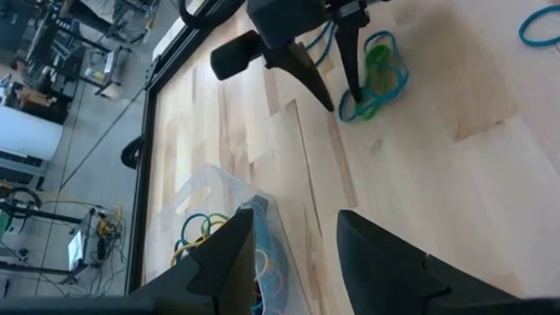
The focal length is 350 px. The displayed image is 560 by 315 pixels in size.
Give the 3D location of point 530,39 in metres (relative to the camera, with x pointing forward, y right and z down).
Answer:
(0.244, 0.169, -0.080)

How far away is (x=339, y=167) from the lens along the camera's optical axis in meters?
0.328

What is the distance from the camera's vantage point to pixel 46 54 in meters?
3.616

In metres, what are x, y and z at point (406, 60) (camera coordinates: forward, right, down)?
(0.312, 0.110, -0.085)

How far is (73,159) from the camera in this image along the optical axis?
181.76 inches

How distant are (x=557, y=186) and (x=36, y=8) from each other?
441.7 cm

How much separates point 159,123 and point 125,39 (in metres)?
3.971

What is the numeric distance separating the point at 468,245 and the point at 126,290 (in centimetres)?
49.2

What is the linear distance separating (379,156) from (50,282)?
4.001 metres

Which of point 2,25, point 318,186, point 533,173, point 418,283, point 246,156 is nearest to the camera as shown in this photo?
point 418,283

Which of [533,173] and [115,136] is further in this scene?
[115,136]

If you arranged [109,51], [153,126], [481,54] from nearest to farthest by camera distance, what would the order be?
[481,54] < [153,126] < [109,51]

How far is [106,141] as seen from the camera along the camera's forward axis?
383.3 cm

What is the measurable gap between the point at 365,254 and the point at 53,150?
588.8cm

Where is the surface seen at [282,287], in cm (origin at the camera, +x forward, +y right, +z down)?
(31.7, 0.1, 11.9)

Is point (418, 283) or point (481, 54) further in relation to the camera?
point (481, 54)

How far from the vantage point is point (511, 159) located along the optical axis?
0.749 feet

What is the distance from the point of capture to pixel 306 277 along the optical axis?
0.314 m

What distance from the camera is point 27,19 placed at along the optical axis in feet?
11.206

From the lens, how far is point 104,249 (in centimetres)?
295.1

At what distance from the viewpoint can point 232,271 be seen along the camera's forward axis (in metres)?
0.068

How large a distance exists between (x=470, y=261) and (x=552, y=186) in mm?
65
